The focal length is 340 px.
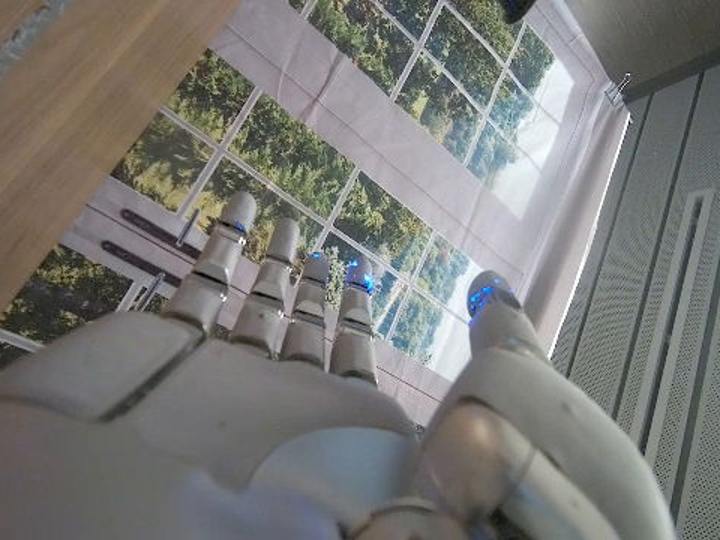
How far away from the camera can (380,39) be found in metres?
0.626

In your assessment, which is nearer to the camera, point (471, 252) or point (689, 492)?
point (471, 252)

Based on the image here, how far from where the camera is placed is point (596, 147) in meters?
0.861

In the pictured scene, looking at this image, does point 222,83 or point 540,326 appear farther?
point 540,326

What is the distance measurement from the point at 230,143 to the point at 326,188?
0.522 ft

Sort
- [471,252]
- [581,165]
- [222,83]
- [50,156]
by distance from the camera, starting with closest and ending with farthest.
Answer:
1. [50,156]
2. [222,83]
3. [471,252]
4. [581,165]

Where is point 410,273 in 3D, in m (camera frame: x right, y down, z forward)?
(0.096, 0.007, 0.639)

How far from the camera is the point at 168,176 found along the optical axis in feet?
1.546

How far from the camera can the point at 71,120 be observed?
11.82 inches

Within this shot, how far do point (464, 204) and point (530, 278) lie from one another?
23.7 cm

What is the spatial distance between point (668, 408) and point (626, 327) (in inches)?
11.93

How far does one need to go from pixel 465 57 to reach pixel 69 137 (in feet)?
2.263

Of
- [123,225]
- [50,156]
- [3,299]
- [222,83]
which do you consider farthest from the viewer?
[222,83]

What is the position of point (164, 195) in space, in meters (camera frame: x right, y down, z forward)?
(-0.272, -0.095, 0.468)

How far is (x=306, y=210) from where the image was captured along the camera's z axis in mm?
557

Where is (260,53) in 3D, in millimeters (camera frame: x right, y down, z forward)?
(-156, -313, 535)

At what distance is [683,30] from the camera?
60.42 inches

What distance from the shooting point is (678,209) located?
134.4cm

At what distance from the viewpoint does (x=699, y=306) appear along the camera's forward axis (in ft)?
3.690

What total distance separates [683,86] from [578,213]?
145.0cm

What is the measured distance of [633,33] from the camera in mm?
1636

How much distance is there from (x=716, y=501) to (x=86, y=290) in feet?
4.847

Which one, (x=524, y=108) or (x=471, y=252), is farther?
(x=524, y=108)
